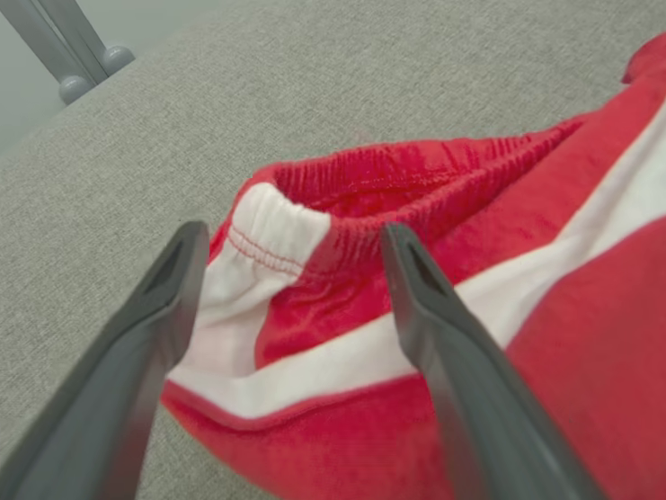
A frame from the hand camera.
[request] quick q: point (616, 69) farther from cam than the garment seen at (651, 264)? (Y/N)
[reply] Y
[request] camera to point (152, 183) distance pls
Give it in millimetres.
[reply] around 205 millimetres
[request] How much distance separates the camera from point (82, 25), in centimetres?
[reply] around 48.2 centimetres
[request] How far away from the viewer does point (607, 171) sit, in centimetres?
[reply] around 11.4 centimetres
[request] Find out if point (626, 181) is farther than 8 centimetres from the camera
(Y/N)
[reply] Y
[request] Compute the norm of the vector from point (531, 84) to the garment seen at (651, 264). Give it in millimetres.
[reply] around 136 millimetres
